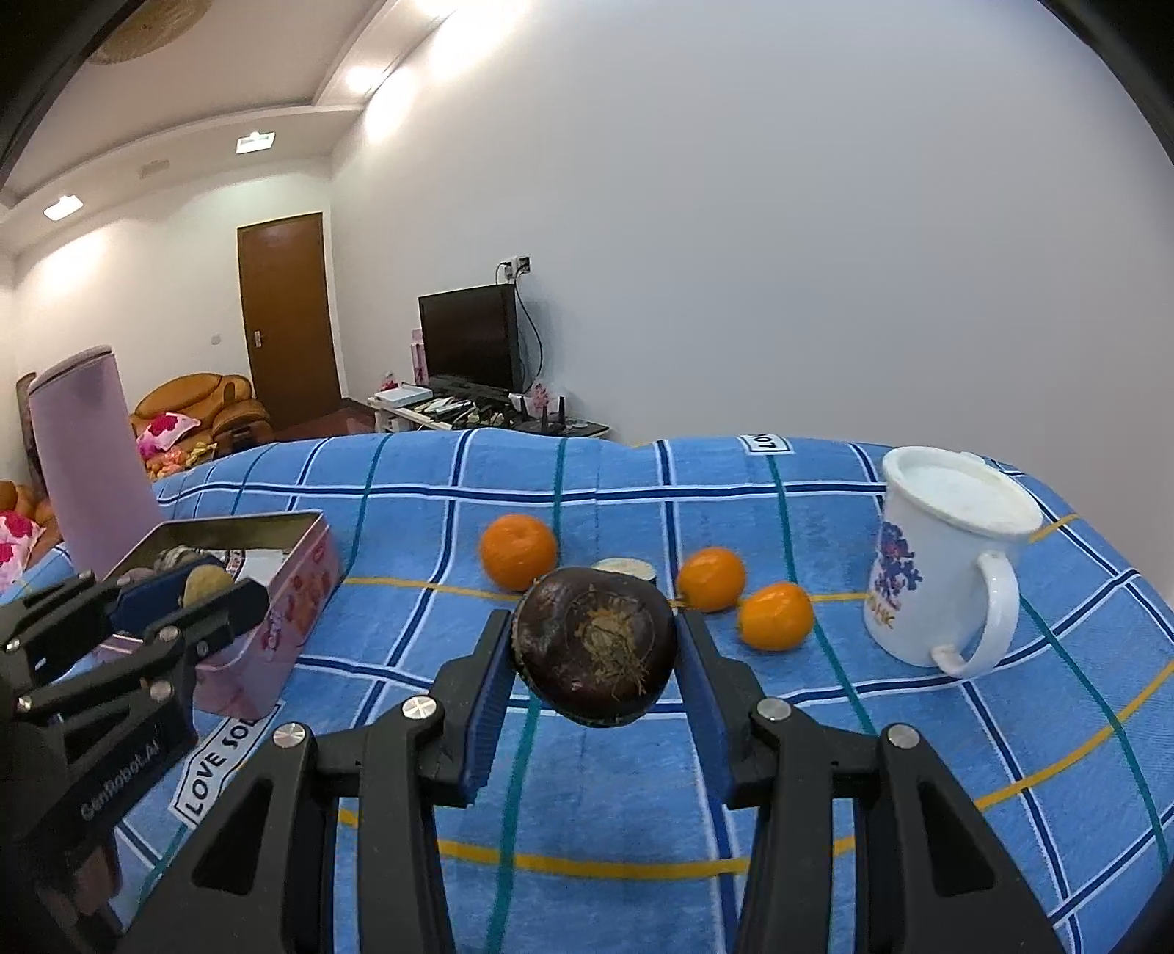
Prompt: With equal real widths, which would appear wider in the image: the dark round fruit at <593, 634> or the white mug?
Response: the dark round fruit

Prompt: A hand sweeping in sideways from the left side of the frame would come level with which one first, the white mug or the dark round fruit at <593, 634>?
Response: the dark round fruit

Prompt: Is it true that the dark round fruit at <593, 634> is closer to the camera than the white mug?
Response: yes

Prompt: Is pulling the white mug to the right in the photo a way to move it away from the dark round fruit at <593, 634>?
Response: yes

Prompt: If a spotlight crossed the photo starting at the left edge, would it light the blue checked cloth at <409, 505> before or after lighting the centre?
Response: before

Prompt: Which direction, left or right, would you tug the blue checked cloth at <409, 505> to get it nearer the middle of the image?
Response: right

